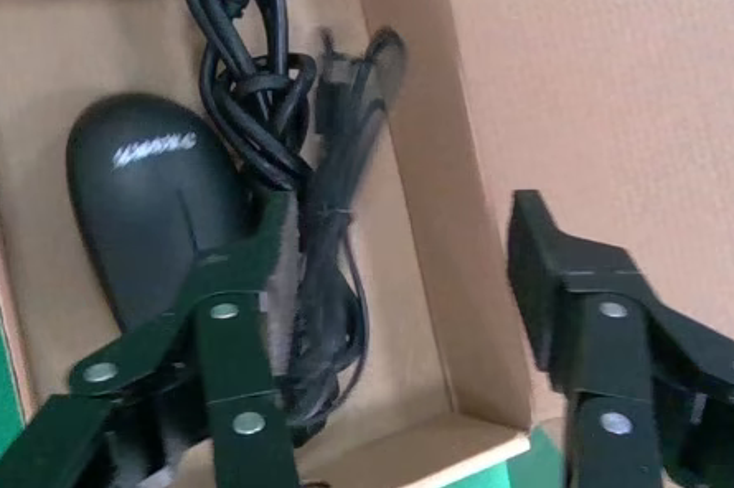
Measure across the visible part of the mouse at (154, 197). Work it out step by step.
Actual size ≈ 6.2 cm
Endpoints: (77, 230), (233, 165)
Apparent size = √((233 - 77)² + (230 - 165)²) = 169 px
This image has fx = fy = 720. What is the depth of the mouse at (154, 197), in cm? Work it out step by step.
Distance = focal length · actual size / apparent size = 720 · 6.2 / 169 = 26.4 cm
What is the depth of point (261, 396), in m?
0.097
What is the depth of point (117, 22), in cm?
30.0
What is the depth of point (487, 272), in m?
0.320
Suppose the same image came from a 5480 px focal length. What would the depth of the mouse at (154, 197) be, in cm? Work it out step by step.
Distance = focal length · actual size / apparent size = 5480 · 6.2 / 169 = 201.0 cm
